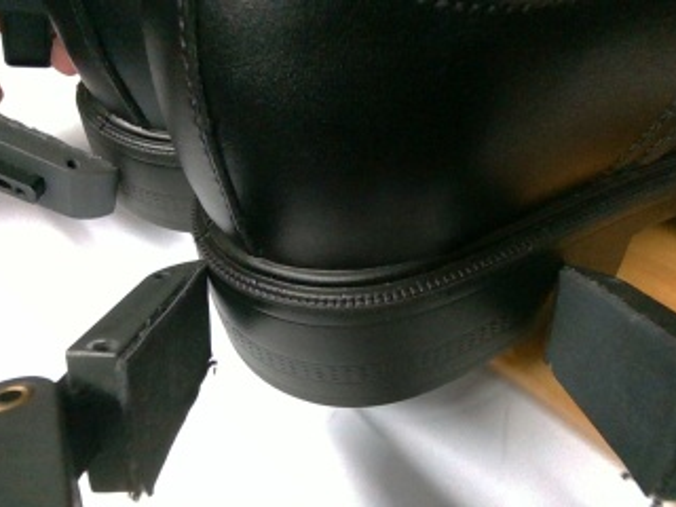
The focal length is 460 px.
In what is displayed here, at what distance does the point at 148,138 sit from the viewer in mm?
141

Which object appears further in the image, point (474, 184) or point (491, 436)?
point (491, 436)

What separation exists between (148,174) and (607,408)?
0.450 feet

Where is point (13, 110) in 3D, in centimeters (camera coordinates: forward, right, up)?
(29.3, -21.1, 9.3)

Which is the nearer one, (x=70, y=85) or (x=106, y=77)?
(x=106, y=77)

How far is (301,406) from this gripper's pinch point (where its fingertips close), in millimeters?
54

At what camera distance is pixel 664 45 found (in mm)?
71

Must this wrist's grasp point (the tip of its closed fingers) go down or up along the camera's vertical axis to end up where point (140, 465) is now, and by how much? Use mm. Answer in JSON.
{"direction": "down", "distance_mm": 25}

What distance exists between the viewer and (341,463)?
5.09 inches

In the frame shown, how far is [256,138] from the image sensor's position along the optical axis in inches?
2.66

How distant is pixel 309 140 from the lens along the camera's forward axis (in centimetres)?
7.1

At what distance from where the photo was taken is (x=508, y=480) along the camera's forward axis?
11.9 centimetres

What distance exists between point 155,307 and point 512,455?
0.10m

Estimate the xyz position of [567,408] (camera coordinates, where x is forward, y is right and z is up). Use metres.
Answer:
(0.125, 0.062, -0.042)

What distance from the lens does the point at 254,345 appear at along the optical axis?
0.09 m

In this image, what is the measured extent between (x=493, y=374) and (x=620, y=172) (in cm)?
7.4

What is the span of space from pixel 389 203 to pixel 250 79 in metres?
0.03

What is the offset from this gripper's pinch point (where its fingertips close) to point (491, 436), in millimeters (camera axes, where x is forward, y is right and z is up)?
(12, 34, -43)

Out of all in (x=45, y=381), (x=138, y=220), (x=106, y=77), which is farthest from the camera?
(x=138, y=220)

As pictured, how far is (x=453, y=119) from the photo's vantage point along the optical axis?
0.226 feet

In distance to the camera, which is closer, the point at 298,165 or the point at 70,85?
the point at 298,165

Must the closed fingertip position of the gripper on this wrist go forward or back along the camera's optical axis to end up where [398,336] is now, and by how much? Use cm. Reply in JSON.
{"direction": "back", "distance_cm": 3.2}

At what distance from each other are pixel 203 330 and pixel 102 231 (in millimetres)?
147

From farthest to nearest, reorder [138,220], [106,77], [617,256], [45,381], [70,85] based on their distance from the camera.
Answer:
[70,85]
[138,220]
[106,77]
[617,256]
[45,381]

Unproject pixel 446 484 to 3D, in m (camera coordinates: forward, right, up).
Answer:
(0.121, 0.029, -0.061)

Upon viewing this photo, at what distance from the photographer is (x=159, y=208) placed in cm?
15.8

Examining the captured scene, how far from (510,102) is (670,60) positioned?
1.15 inches
